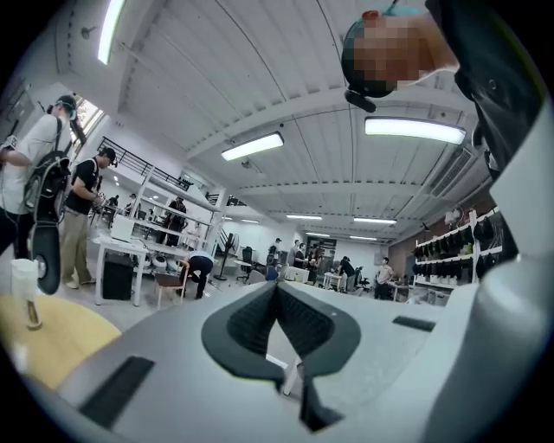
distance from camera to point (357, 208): 3.641 meters
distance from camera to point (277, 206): 4.830 meters
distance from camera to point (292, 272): 2.520 meters
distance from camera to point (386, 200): 2.750 meters
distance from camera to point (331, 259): 4.722 meters
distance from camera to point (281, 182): 3.329 meters
